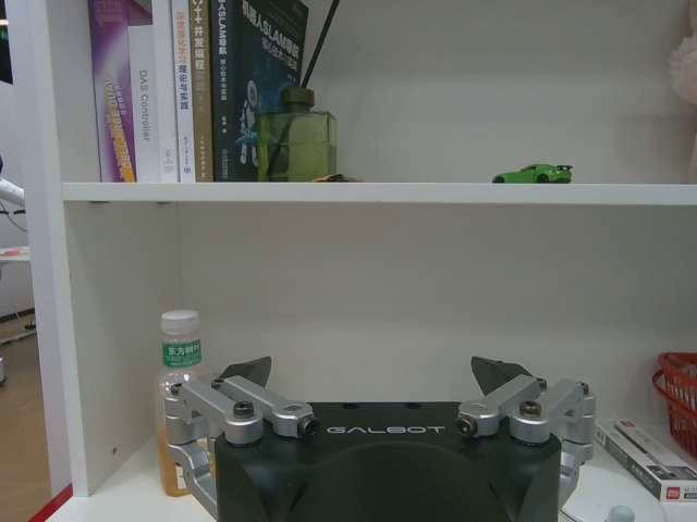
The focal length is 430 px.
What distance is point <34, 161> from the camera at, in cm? 67.9 cm or so.
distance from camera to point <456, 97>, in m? Somewhere near 0.611 m.
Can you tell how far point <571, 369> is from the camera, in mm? 650 mm or so.
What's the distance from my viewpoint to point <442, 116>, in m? About 0.616 m.
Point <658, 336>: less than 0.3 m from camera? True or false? False.
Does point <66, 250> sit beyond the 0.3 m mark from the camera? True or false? True.
